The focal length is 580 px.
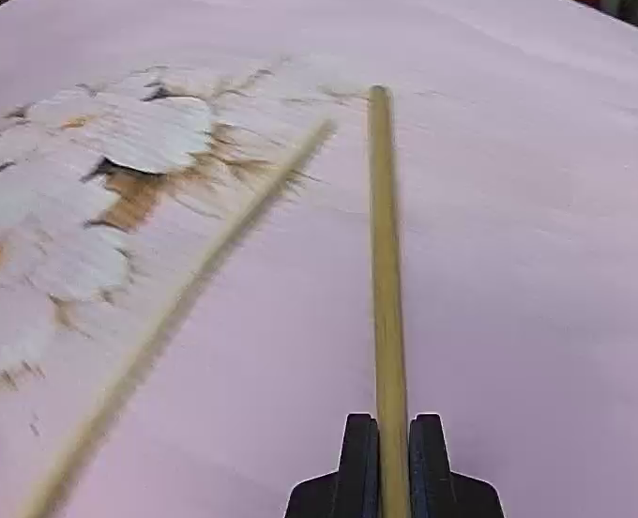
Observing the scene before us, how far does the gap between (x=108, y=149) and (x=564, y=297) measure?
16.9 cm

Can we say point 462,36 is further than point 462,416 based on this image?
Yes

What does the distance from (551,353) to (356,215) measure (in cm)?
7.7

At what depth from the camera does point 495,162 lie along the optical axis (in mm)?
208

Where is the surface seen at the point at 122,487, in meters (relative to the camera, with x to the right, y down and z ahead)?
(-0.048, 0.053, 0.124)

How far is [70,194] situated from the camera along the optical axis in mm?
193

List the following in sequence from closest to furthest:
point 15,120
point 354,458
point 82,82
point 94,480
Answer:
point 354,458 → point 94,480 → point 15,120 → point 82,82

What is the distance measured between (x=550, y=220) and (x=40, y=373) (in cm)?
16.7

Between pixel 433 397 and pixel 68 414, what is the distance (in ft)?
0.312

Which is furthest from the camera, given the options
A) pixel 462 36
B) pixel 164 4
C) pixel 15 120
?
pixel 164 4

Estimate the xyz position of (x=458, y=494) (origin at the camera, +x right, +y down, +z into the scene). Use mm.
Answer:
(23, 41, 92)

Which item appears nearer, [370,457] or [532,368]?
[370,457]

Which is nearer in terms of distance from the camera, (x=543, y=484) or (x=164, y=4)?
(x=543, y=484)

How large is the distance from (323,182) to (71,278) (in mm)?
91

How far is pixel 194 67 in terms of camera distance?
253mm

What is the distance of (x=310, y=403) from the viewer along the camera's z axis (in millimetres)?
139

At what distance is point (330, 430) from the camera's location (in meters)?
0.133

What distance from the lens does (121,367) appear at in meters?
0.148

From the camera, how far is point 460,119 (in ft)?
0.751

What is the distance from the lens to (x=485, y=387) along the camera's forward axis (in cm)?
14.0

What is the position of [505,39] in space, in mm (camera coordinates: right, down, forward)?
(97, -119, 283)

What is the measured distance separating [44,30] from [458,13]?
0.791 ft

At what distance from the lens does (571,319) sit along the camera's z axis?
15.3cm
